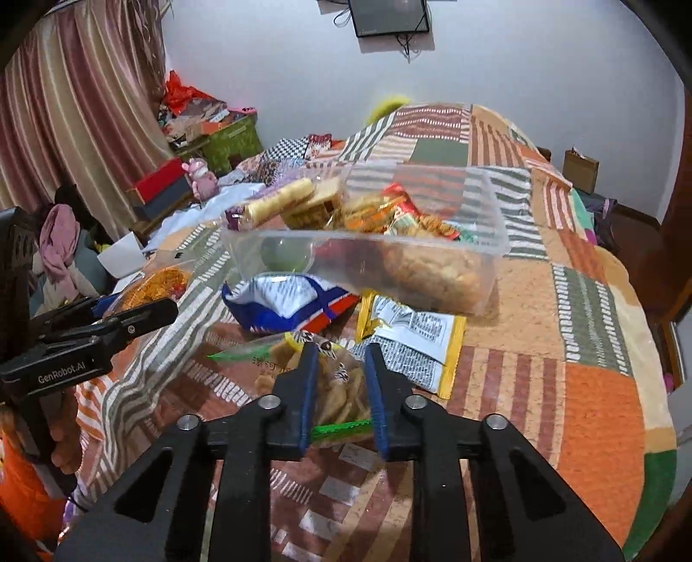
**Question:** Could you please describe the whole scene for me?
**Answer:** A room with a pale wall and striped curtains holds a broad surface covered by a colourful patchwork-patterned cloth, with assorted packets and a clear plastic container on it. A dark gripper reaches in from the bottom, and another black device marked "GenRobot" is held by a hand at the left. Piles of clothes, boxes and a pink soft toy can be seen towards the back left.

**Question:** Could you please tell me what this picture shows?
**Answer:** It shows a gripper reaching towards packaged items on a patterned, patchwork-style cloth, with a clear plastic container of more packets just behind them.

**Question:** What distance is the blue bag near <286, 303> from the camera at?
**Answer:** From where the picture was taken, the blue bag near <286, 303> is about 186 mm away.

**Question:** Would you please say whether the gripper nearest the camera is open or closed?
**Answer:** It looks open.

